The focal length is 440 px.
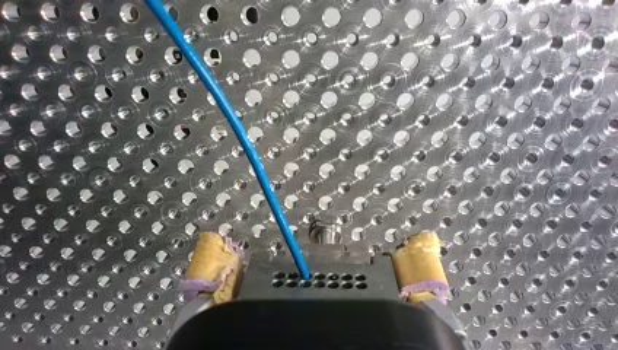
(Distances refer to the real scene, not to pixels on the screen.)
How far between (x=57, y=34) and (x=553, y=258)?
0.986 feet

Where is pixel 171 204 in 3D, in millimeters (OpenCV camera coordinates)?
(-82, 10, 258)

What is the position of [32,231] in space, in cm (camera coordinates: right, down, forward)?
(-16.9, 2.7, 26.8)

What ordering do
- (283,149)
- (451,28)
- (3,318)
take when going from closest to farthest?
(451,28)
(283,149)
(3,318)

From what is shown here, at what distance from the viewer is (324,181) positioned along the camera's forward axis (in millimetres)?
249

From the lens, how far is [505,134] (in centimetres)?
23.4

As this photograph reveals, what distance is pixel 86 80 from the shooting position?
232 millimetres

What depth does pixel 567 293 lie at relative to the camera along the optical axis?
0.272 m

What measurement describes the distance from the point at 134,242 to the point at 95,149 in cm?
6.1

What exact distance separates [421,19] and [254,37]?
8.3 centimetres

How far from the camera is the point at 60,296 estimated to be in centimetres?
28.7

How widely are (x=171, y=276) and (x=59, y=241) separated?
7.1cm

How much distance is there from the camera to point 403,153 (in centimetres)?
24.0

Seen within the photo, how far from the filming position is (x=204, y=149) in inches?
9.68

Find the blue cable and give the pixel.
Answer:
(248, 146)

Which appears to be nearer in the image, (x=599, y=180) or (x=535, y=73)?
(x=535, y=73)

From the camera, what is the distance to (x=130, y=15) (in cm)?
21.8

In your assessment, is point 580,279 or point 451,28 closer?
point 451,28
